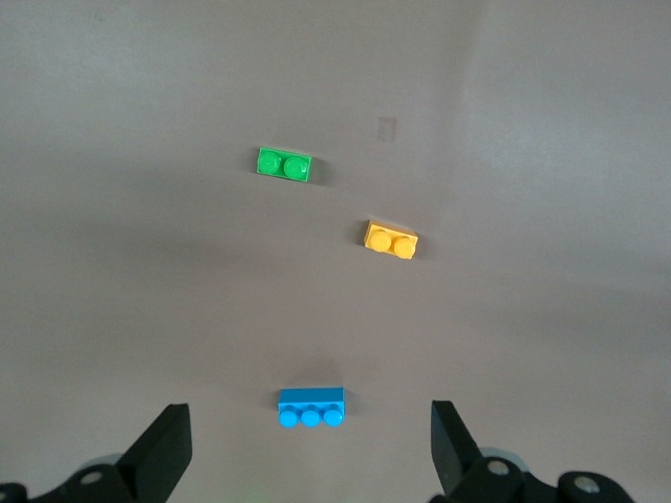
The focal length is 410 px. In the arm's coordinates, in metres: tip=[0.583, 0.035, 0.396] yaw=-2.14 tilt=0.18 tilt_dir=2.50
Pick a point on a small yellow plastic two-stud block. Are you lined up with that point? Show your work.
Small yellow plastic two-stud block: at (385, 238)
Spot straight below the gripper: (334, 222)
Gap right in the image ≈ 0.064 m
Gap up in the image ≈ -0.011 m
Image right, in the arm's axes = (cos(yaw), sin(yaw)) = (cos(-2.14), sin(-2.14)) = (-0.539, -0.842)
Image up, in the arm's axes = (-sin(yaw), cos(yaw)) = (0.842, -0.539)
Move = gap right · image right + gap up · image up = 0.064 · (-0.539, -0.842) + (-0.011) · (0.842, -0.539) = (-0.044, -0.048) m
Goal = tip + move = (0.583, 0.035) + (-0.044, -0.048) = (0.539, -0.013) m
Distance to move = √((-0.044)² + (-0.048)²) = 0.065 m
Lined up (within 0.02 m)? 0.065 ≥ 0.02, so no
